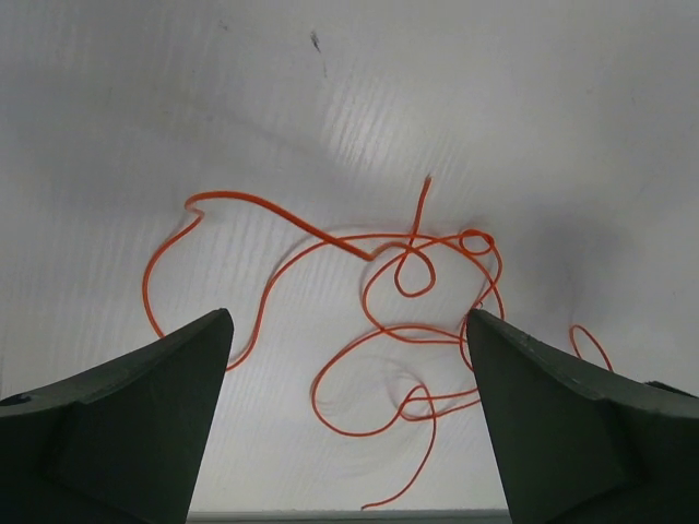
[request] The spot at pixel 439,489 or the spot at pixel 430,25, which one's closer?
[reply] The spot at pixel 430,25
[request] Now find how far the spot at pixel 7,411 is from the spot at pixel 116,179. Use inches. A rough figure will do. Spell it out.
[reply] Five inches
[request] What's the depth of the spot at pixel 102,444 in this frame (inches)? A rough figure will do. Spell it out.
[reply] Three inches
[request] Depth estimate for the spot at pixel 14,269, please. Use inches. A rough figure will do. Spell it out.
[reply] Seven inches
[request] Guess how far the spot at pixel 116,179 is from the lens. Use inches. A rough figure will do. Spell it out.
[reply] Seven inches
